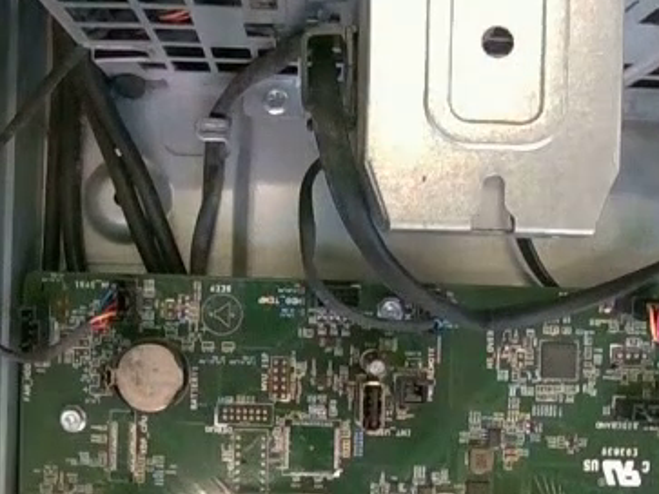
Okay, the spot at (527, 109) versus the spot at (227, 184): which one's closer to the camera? It's the spot at (527, 109).
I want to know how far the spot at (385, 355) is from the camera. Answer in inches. 8.5 in or so.
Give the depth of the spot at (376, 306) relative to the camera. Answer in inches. Depth: 8.5 in.
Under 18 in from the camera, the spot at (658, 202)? yep
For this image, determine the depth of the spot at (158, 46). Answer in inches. It's roughly 7.9 in from the lens.
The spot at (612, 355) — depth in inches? Depth: 8.6 in.
